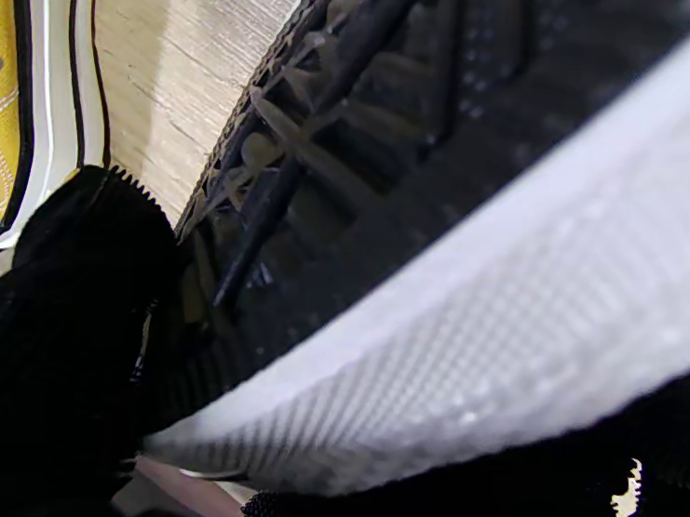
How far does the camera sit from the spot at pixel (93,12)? Estimated at 15.9 cm.
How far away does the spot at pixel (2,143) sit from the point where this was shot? I'd say 17.6 cm.
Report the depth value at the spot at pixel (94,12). Its depth is about 15.8 cm.
